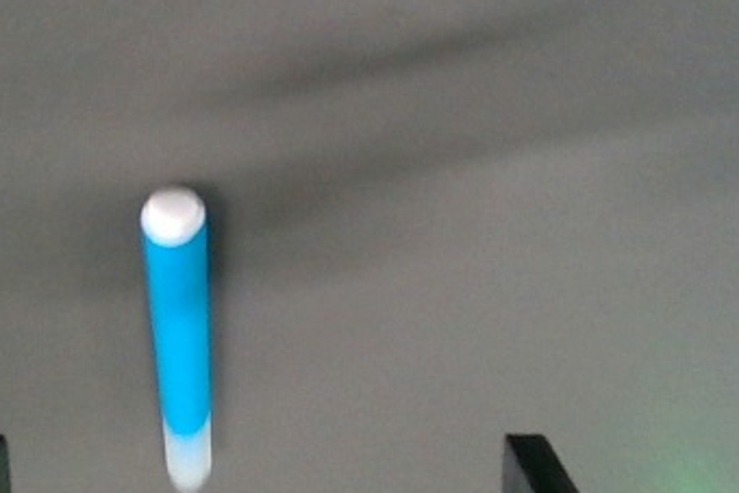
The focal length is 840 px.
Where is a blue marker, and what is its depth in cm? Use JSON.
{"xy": [174, 213], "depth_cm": 20.1}
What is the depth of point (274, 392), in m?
0.270
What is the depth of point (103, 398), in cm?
26.7
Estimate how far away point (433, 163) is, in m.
0.206
